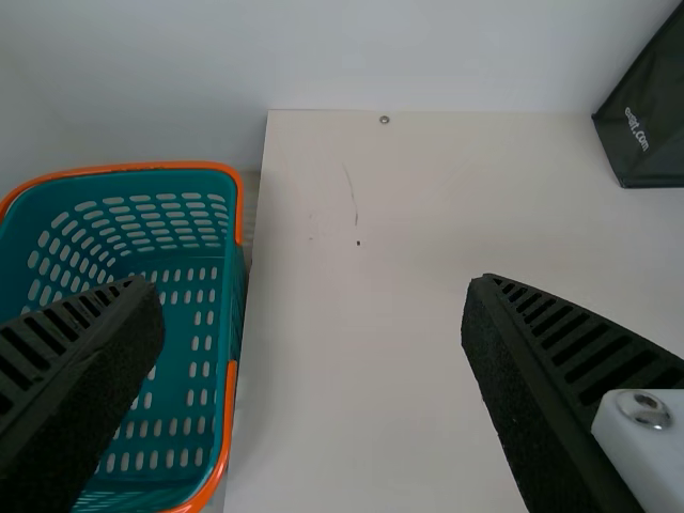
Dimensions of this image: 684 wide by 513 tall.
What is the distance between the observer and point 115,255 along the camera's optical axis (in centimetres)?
61.9

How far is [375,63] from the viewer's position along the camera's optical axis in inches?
21.50

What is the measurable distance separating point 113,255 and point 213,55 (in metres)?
0.323

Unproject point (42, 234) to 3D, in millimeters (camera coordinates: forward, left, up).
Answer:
(499, 362, 19)

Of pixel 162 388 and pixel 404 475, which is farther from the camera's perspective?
pixel 162 388

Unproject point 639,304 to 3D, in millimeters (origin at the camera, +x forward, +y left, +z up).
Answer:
(472, -341, -62)

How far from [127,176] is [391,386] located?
400 mm

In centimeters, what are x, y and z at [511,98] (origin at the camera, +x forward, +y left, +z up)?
(59.4, -24.3, 21.7)

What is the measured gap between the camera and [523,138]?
59.1 cm

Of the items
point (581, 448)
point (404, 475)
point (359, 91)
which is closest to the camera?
point (581, 448)

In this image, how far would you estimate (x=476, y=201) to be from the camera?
53.8 cm

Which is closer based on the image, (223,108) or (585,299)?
(585,299)

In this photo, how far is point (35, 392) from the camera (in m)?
0.070

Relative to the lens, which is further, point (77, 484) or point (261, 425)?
point (261, 425)

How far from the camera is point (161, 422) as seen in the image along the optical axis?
0.513 m

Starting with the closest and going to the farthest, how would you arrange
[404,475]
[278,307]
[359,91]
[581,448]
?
1. [581,448]
2. [404,475]
3. [278,307]
4. [359,91]

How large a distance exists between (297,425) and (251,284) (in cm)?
16.2

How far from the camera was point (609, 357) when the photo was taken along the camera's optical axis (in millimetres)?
78

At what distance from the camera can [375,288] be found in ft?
1.574

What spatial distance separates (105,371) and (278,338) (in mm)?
375

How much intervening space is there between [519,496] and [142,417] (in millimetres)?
435

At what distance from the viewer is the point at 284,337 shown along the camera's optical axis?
17.77 inches

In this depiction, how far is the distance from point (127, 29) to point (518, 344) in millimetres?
590
